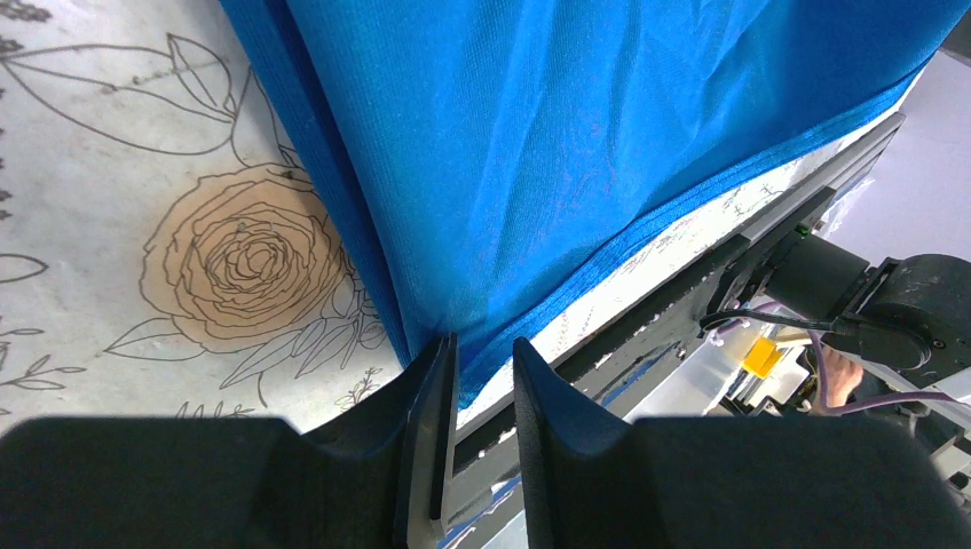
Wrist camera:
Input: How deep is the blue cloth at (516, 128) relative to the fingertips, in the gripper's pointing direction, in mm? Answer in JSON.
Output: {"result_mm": 23}
